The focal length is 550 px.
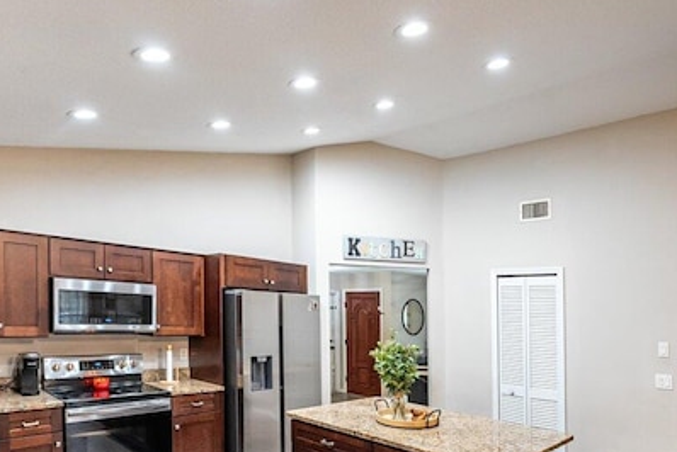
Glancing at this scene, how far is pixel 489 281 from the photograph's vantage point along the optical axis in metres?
5.25

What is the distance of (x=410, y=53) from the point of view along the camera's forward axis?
303 centimetres

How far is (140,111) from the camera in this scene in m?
3.82

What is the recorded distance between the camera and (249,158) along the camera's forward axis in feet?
18.5

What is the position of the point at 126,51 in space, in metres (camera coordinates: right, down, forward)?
(-1.04, -0.85, 2.86)

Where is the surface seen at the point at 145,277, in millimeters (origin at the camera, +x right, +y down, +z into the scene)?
(-1601, 446, 4668)

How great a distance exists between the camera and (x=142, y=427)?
4.20 m

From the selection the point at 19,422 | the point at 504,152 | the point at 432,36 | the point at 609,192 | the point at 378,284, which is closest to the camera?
the point at 432,36

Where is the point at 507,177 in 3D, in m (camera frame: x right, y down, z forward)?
(1.65, -0.46, 5.23)

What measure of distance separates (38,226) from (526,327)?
4244 millimetres

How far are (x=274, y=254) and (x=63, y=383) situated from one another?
219 cm

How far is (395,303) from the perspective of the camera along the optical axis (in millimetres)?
6672

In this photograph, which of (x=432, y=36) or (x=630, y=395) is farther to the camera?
(x=630, y=395)

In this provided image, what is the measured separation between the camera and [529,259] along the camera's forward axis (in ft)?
16.2

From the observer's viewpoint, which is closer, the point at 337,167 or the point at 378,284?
the point at 337,167

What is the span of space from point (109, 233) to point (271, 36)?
2.87 m

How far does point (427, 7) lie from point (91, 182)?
136 inches

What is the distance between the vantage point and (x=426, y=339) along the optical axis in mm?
5685

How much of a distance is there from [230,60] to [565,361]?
11.8 ft

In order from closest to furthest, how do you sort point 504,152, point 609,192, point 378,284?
point 609,192, point 504,152, point 378,284

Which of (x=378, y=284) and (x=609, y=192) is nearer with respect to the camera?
(x=609, y=192)

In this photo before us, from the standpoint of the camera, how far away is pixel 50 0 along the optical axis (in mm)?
2347

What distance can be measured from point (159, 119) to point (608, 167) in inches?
140
